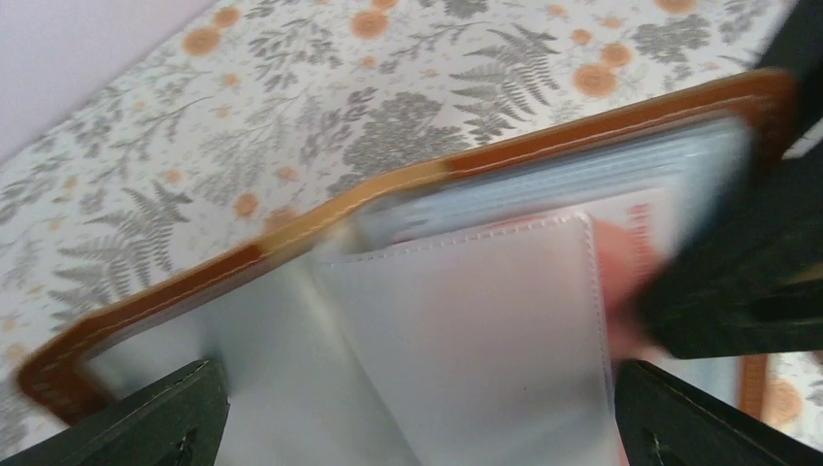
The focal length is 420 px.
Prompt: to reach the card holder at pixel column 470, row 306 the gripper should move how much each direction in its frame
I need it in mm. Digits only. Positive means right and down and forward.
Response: [10, -22, -1]

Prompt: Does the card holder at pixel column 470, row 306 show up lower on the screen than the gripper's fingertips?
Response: no

